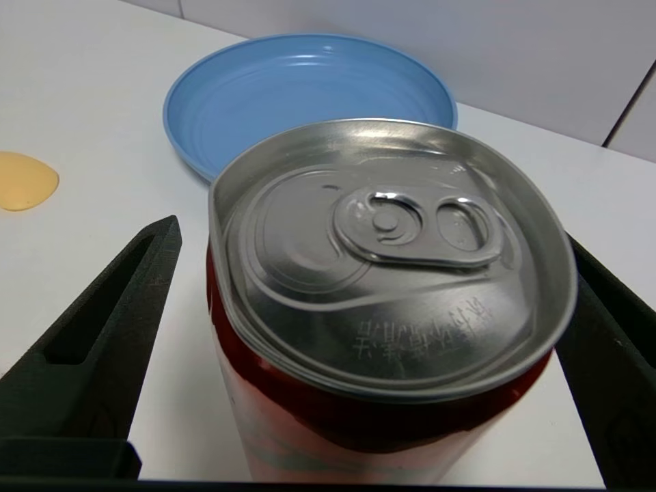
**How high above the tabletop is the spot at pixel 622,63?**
Its height is 6.6 centimetres.

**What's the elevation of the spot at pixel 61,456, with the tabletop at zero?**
Its height is 13.9 centimetres.

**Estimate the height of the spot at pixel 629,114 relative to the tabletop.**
It's 3.3 centimetres up.

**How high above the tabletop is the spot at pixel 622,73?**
Its height is 6.0 centimetres.

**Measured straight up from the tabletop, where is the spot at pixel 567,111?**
It's 2.3 centimetres up.

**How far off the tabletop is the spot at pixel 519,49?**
Its height is 5.9 centimetres.

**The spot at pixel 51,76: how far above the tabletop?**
Its height is 0.0 centimetres.

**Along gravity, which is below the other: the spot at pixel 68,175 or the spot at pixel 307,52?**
It's the spot at pixel 68,175.

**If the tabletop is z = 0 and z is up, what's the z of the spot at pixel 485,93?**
Its height is 1.9 centimetres.

